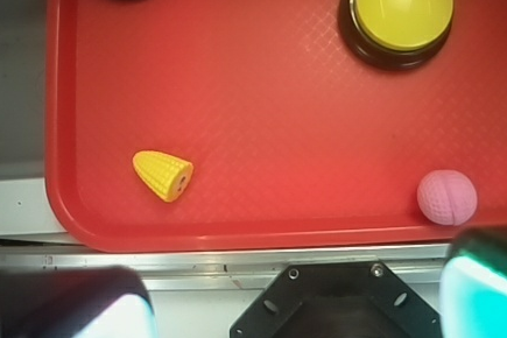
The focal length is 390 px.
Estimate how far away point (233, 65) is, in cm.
30.0
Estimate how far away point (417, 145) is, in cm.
29.7
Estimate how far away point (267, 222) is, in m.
0.292
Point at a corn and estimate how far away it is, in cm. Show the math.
Pixel: (164, 173)
Edge pixels: (133, 160), (185, 186)
Apparent size = sqrt((185 - 133)**2 + (186 - 160)**2) = 58 px
Physical size ~ 4.3 cm
Distance from the camera = focal length * physical size / apparent size = 390 * 4.3 / 58 = 28.9 cm
